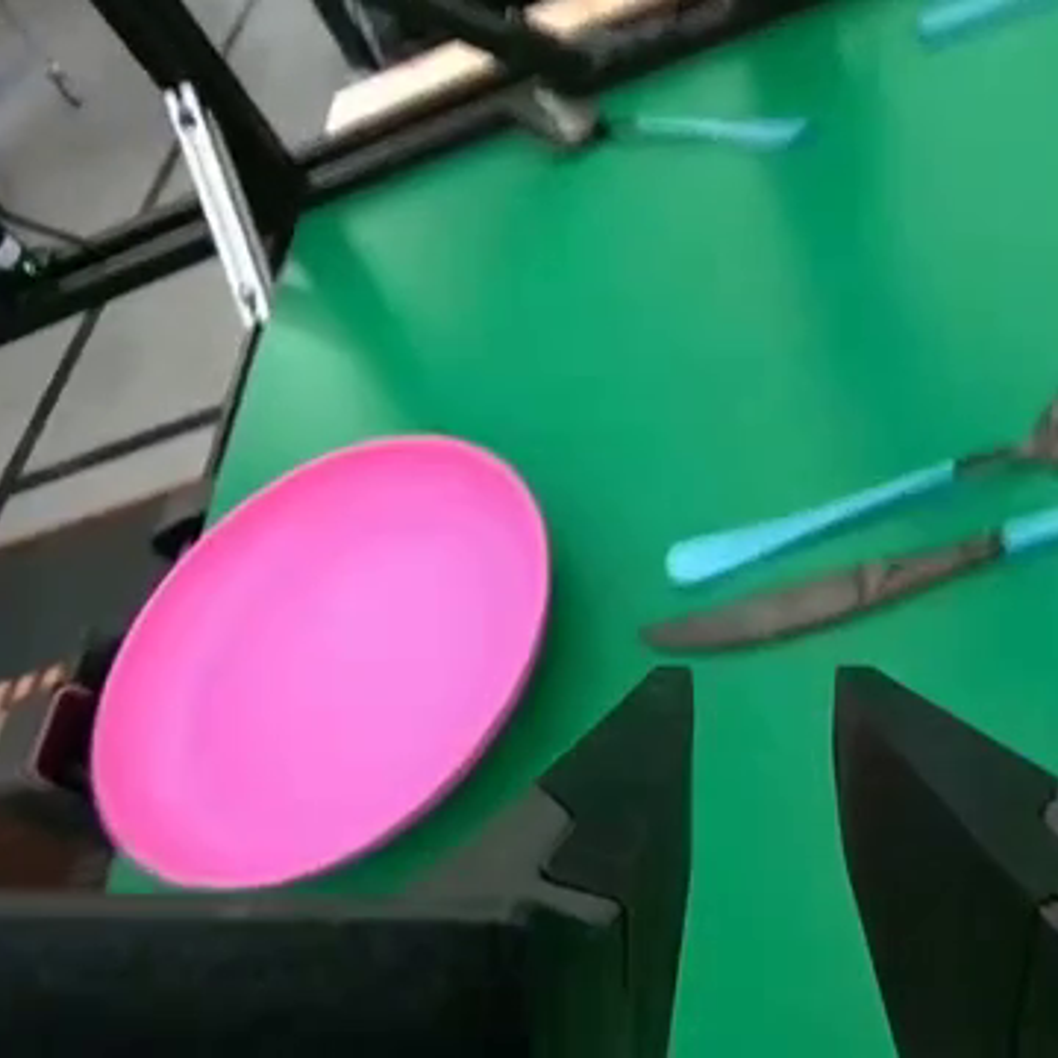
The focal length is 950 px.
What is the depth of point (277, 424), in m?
0.509
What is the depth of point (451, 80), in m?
0.653
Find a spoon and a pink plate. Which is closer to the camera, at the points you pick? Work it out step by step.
Spoon: at (1035, 448), depth ≈ 33.3 cm
Pink plate: at (333, 648), depth ≈ 38.8 cm
Compare the depths: 33.3 < 38.8
Closer to the camera: spoon
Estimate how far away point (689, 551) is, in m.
0.360
